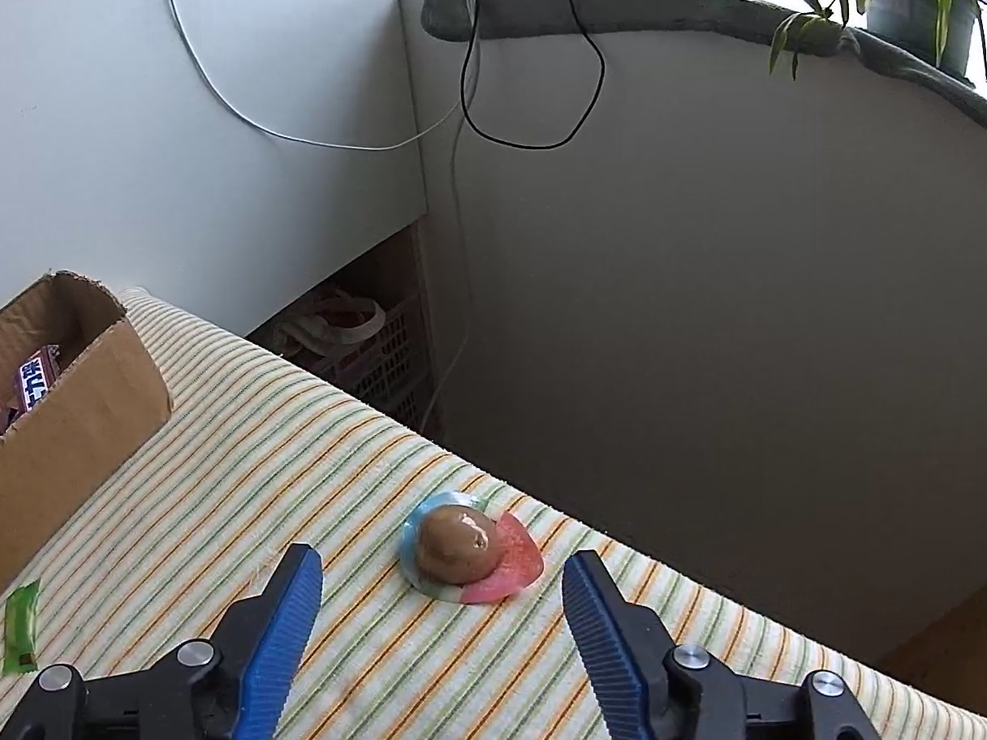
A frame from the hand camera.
the brown round sweet breadth - 29 millimetres
the brown round sweet at (459, 545) to the cardboard box at (107, 402) straight line - 170 millimetres
camera depth of the cardboard box at (107, 402) - 193 millimetres
